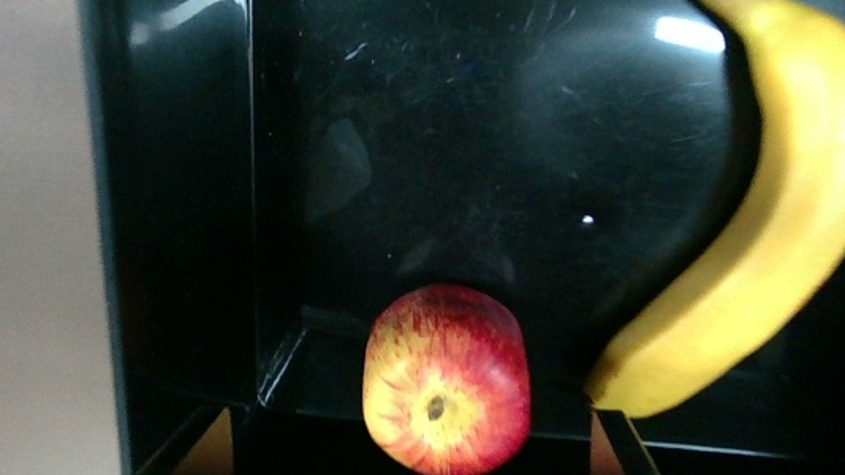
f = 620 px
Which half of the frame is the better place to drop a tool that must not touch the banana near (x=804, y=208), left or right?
left
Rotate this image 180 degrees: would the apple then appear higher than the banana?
yes
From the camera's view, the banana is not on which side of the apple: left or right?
left
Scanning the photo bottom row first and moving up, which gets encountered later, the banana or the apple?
the banana
